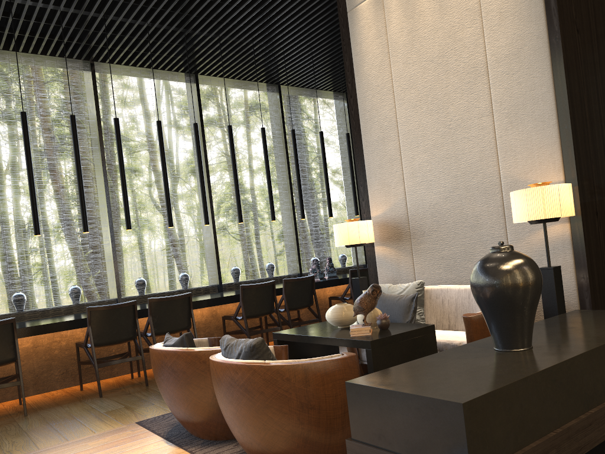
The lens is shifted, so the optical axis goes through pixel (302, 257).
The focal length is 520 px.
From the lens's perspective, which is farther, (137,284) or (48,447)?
(137,284)

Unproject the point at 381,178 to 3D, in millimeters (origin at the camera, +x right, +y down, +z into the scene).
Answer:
(751, -753, 4978)

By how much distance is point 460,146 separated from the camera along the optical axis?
424 centimetres

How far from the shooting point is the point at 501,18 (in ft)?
12.7

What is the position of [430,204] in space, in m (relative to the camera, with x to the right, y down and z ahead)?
(1.11, -0.46, 4.54)

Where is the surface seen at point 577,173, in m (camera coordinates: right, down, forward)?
(1.85, -0.57, 3.52)

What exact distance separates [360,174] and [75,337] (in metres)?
3.38

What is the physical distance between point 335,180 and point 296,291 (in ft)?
12.1

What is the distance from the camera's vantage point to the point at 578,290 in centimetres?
361

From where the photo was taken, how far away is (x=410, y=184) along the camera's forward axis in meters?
4.70

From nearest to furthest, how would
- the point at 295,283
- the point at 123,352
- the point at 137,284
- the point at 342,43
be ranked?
1. the point at 342,43
2. the point at 123,352
3. the point at 295,283
4. the point at 137,284

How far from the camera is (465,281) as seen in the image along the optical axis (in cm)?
433

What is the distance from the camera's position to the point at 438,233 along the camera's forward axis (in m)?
4.50

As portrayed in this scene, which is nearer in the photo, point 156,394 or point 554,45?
point 554,45

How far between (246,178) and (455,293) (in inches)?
193

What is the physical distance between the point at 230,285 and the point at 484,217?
464 cm

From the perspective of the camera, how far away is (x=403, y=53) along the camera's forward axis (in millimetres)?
4627

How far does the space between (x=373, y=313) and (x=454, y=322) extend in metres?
0.95

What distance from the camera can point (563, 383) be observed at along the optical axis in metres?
2.05

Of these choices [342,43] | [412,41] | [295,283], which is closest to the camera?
[412,41]

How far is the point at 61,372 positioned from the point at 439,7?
492 cm

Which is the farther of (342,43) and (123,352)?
(123,352)

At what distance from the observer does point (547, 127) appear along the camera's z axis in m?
3.66
